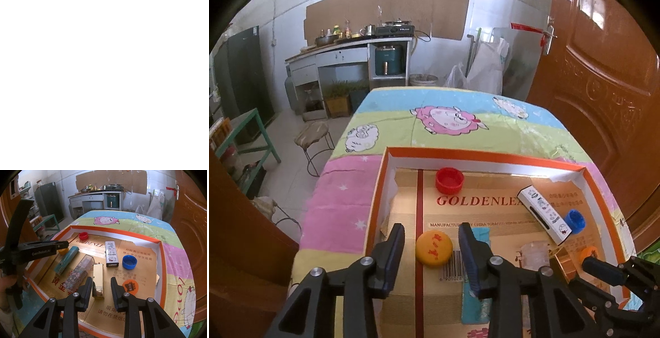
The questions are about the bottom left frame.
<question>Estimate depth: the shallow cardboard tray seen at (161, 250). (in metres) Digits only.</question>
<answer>0.16</answer>
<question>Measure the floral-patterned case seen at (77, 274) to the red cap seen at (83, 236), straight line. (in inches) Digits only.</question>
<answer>6</answer>
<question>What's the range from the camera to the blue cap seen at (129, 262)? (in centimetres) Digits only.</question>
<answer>16</answer>
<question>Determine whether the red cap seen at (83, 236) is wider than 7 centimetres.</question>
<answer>Nope.</answer>
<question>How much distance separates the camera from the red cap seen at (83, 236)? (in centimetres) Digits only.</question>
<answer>25</answer>
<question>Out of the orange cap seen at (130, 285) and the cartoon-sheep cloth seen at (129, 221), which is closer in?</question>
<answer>orange cap</answer>
